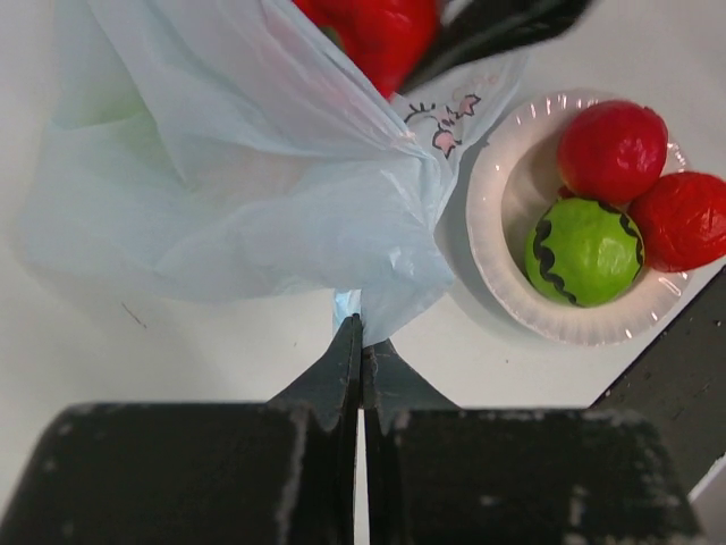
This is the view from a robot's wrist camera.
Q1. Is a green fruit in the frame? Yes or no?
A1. yes

